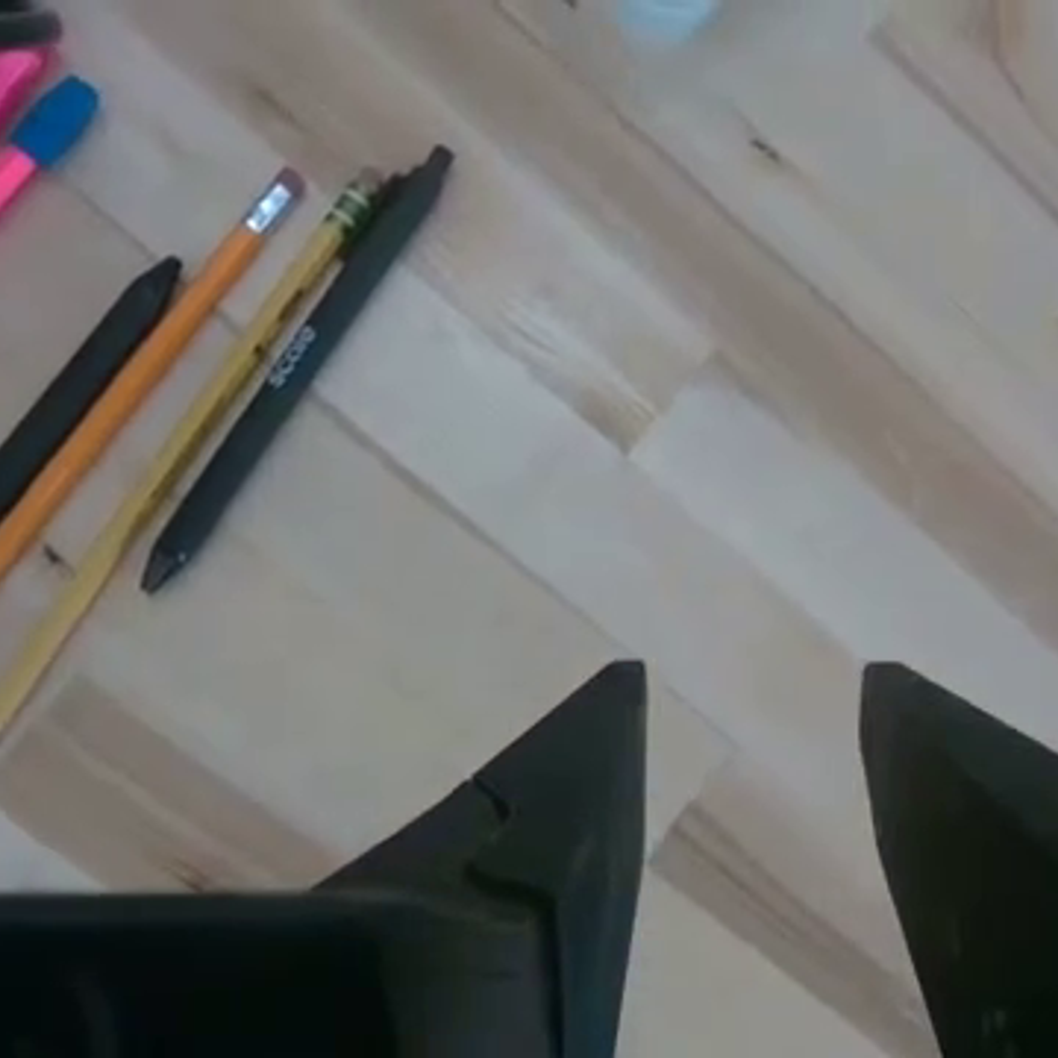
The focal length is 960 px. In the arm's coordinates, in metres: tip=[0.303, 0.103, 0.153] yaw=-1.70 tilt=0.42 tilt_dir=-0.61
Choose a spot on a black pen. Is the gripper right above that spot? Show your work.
Black pen: pixel (407, 204)
Going straight down, the gripper lands at: (583, 605)
Gap right in the picture ≈ -0.050 m
Gap up in the picture ≈ 0.113 m
Picture right, in the arm's axes = (cos(yaw), sin(yaw)) = (cos(-1.70), sin(-1.70)) = (-0.129, -0.992)
Picture up, in the arm's axes = (-sin(yaw), cos(yaw)) = (0.992, -0.129)
Move = gap right × picture right + gap up × picture up = -0.050 × (-0.129, -0.992) + 0.113 × (0.992, -0.129) = (0.119, 0.035) m
Target = tip + move = (0.303, 0.103) + (0.119, 0.035) = (0.422, 0.138) m
Length of the move = √(0.119² + 0.035²) = 0.124 m
Lined up (within 0.02 m)? 0.124 ≥ 0.02, so no
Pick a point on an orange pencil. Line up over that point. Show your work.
Orange pencil: pixel (13, 533)
Going straight down, the gripper lands at: (583, 605)
Gap right in the picture ≈ -0.148 m
Gap up in the picture ≈ 0.021 m
Picture right, in the arm's axes = (cos(yaw), sin(yaw)) = (cos(-1.70), sin(-1.70)) = (-0.129, -0.992)
Picture up, in the arm's axes = (-sin(yaw), cos(yaw)) = (0.992, -0.129)
Move = gap right × picture right + gap up × picture up = -0.148 × (-0.129, -0.992) + 0.021 × (0.992, -0.129) = (0.040, 0.144) m
Target = tip + move = (0.303, 0.103) + (0.040, 0.144) = (0.343, 0.247) m
Length of the move = √(0.040² + 0.144²) = 0.149 m
Already lined up (within 0.02 m)? 0.149 ≥ 0.02, so no
